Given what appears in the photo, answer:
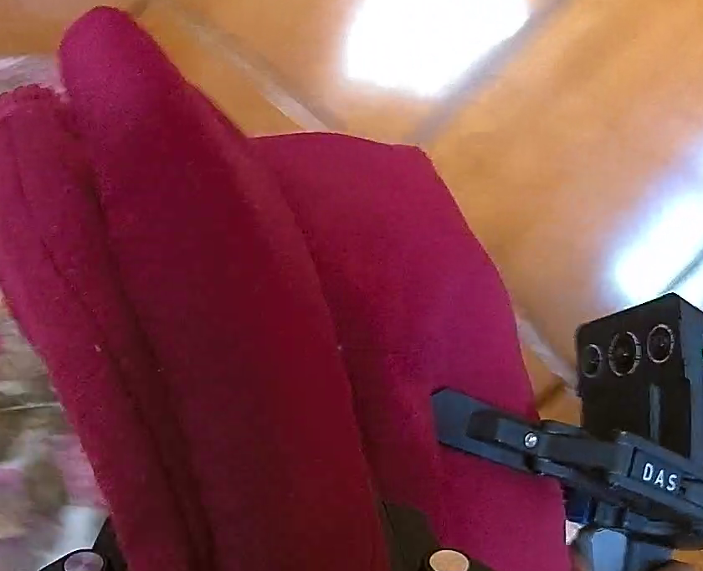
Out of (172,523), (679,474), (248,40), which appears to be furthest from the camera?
(248,40)

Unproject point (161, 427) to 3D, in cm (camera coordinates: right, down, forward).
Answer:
(-3.0, 2.3, 7.6)

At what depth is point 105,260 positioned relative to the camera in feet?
0.275

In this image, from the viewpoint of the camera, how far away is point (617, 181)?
0.600 meters

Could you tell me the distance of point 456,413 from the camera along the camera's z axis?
0.543ft

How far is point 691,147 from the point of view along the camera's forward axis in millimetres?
570

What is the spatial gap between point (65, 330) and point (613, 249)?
26.99 inches

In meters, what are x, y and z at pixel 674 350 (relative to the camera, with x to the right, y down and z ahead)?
(0.154, 0.025, 0.209)

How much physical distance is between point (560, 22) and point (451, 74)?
16.1 cm

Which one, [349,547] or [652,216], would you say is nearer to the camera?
[349,547]

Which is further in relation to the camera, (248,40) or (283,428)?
(248,40)

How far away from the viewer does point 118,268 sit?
0.084 metres

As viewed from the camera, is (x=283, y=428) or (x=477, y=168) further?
(x=477, y=168)

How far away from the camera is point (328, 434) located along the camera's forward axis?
0.084m

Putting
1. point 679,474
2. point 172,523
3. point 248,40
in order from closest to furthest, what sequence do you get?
point 172,523 → point 679,474 → point 248,40

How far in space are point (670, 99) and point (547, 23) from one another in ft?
0.624

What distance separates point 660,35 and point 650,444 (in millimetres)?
611

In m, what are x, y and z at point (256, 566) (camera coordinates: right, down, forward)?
(-0.013, 0.042, 0.068)

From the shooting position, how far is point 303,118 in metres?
0.605

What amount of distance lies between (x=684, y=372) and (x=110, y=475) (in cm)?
23.6

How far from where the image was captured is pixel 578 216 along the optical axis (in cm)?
62.0

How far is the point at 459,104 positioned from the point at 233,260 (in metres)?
0.563

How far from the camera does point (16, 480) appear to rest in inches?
7.06
